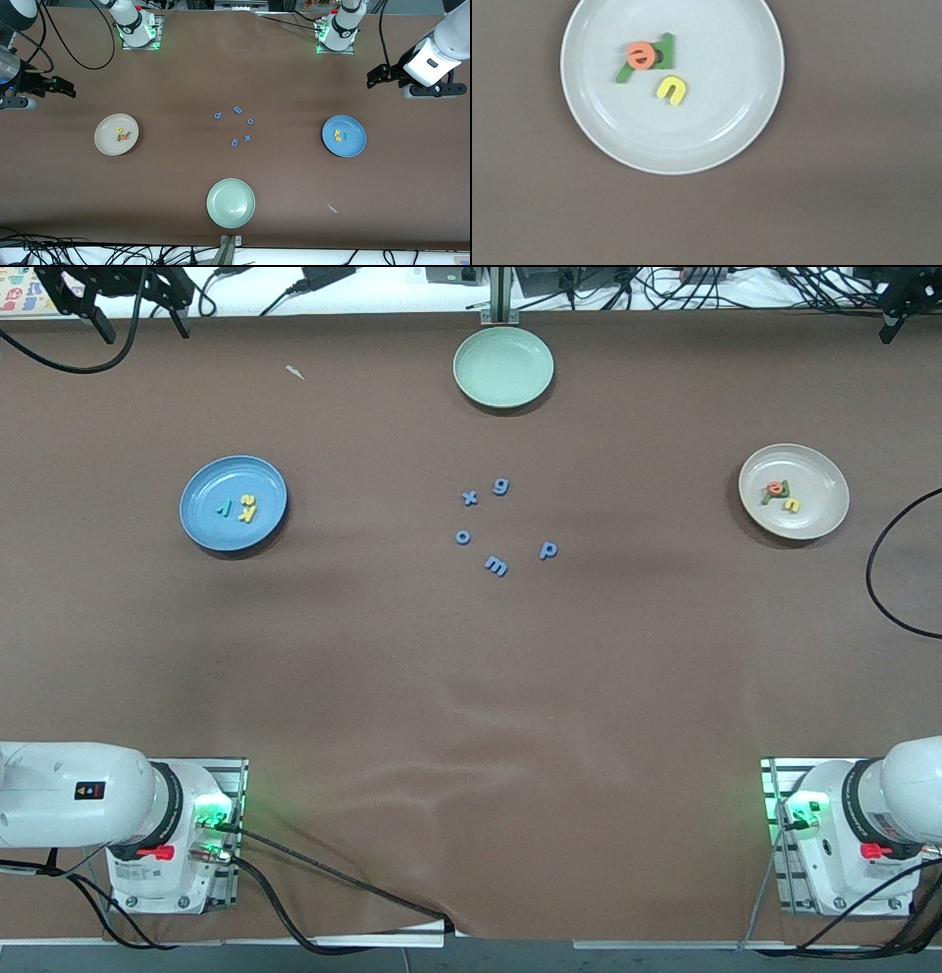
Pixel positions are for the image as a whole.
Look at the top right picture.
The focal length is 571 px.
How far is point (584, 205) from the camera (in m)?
0.56
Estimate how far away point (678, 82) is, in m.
0.52
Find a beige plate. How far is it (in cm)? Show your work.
Position in the image: (684, 143)
Opposite edges: (559, 64), (784, 64)
Size in pixels = 784 - 559 = 225 px
Physical size ≈ 19.9 cm
Depth = focal length * physical size / size in pixels = 571 * 19.9 / 225 = 50.5 cm
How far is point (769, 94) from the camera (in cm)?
51.5
